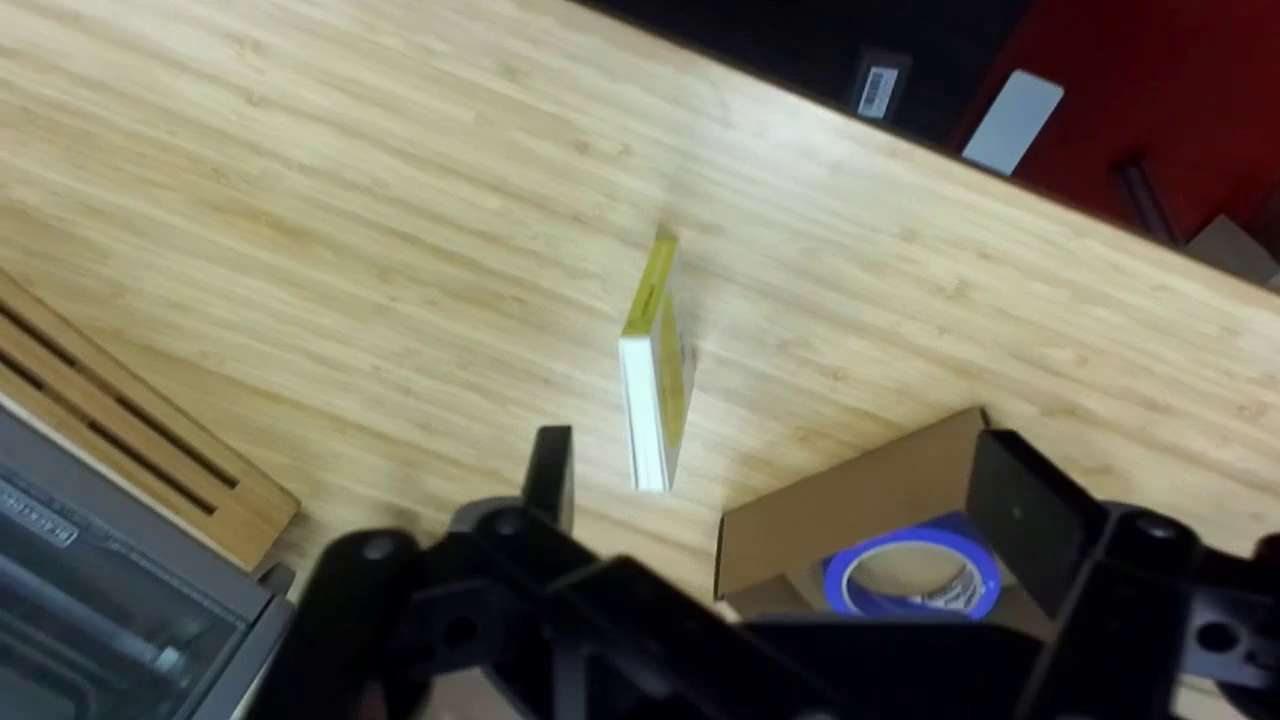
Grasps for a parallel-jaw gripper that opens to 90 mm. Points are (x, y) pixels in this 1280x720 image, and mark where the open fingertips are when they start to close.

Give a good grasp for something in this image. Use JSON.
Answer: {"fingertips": [[613, 382], [693, 383]]}

